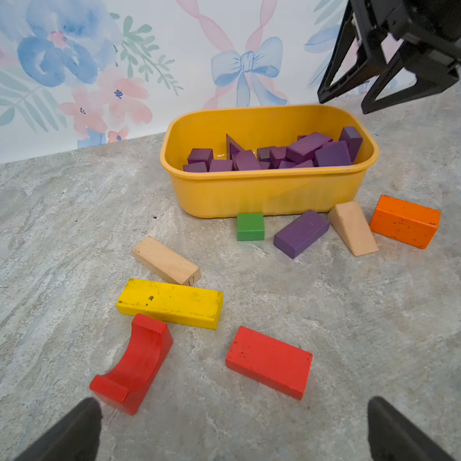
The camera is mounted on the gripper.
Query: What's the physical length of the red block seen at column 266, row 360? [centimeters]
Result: 5.9 centimeters.
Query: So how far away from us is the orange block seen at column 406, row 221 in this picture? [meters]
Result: 0.282 meters.
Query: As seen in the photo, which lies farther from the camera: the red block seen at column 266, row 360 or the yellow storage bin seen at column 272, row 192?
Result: The yellow storage bin.
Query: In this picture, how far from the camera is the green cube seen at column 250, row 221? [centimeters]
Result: 30.9 centimeters.
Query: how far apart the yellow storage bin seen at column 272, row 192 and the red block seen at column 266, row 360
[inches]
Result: 6.5 inches.
